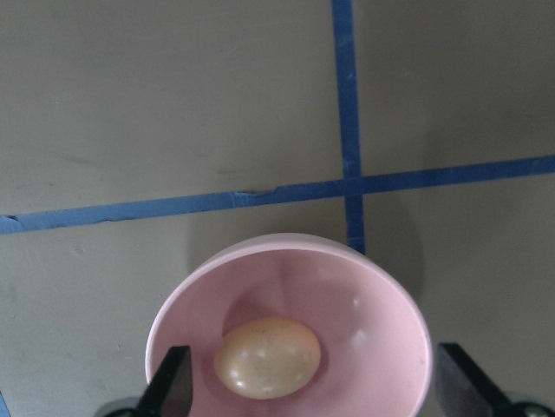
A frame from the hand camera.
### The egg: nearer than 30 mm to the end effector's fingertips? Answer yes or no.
No.

